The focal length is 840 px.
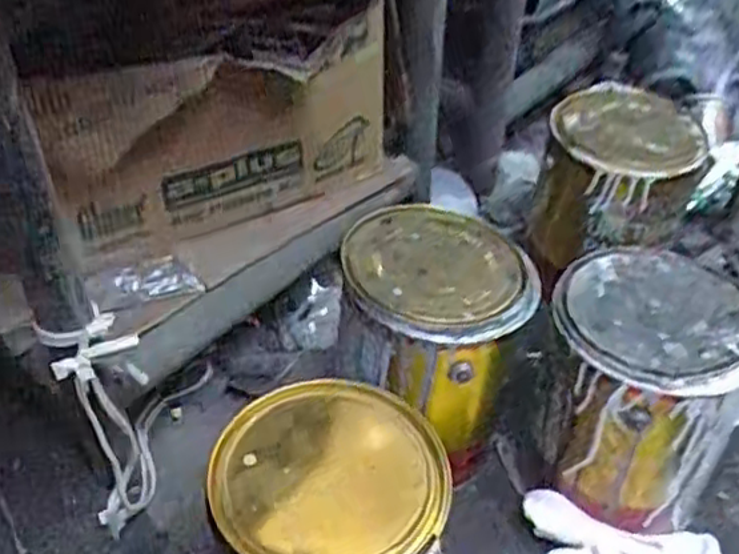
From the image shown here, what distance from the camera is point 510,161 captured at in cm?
114.1

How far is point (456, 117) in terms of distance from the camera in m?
1.022

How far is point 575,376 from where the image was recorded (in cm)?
66.0

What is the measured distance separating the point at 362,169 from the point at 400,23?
0.151m

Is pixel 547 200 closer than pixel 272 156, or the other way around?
pixel 272 156

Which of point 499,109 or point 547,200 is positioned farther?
point 499,109

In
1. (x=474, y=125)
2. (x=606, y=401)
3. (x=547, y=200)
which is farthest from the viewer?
(x=474, y=125)

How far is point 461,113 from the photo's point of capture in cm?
102.6

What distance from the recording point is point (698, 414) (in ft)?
2.080

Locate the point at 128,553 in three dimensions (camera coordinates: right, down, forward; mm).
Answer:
(-215, 247, 738)

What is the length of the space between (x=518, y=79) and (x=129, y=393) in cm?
66.0

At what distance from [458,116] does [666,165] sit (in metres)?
0.274

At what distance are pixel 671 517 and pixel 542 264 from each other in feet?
1.188

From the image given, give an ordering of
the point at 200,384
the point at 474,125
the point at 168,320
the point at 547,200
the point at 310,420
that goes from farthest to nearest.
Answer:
the point at 474,125, the point at 547,200, the point at 200,384, the point at 168,320, the point at 310,420

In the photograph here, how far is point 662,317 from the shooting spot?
674 mm

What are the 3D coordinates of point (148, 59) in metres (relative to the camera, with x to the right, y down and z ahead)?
(-0.167, -0.165, 0.626)

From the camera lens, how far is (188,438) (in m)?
0.822

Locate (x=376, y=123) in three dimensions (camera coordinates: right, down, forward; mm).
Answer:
(7, -162, 884)

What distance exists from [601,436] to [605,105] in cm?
41.0

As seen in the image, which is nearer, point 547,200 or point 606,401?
point 606,401

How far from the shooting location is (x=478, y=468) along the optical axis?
0.773m

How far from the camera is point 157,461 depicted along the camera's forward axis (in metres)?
0.795

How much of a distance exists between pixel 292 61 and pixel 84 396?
0.345 meters
